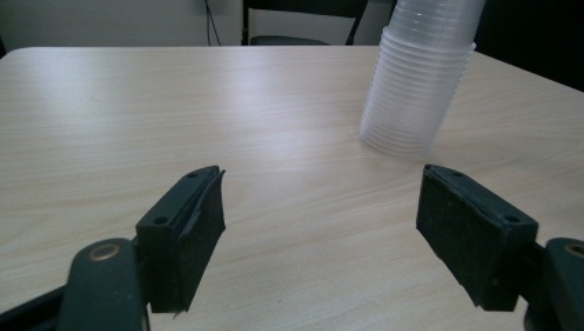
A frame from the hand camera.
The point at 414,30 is 10.5 centimeters above the table.
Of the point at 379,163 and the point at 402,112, the point at 402,112 is higher.
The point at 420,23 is 11.0 centimeters above the table.
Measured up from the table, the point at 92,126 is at 0.0 centimeters.
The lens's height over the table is 14.8 centimeters.
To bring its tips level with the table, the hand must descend 7.5 centimeters.
